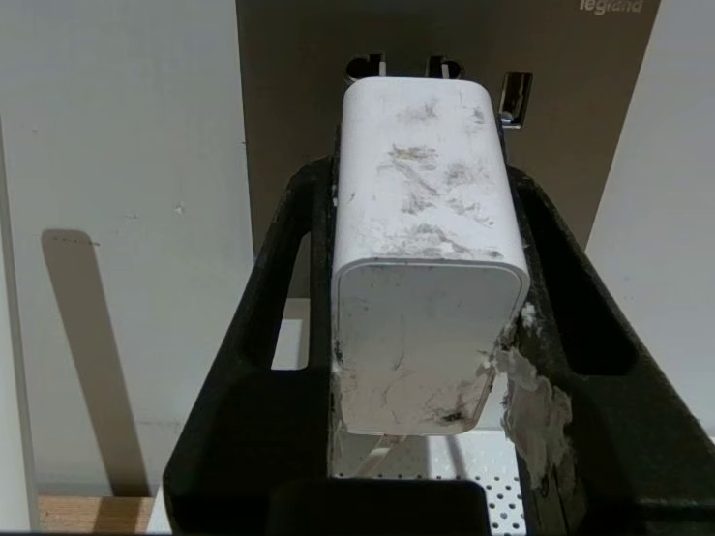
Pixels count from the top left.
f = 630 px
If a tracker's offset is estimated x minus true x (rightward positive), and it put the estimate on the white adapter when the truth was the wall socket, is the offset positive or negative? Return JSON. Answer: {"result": "negative"}
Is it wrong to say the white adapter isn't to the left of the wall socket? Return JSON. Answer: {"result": "yes"}
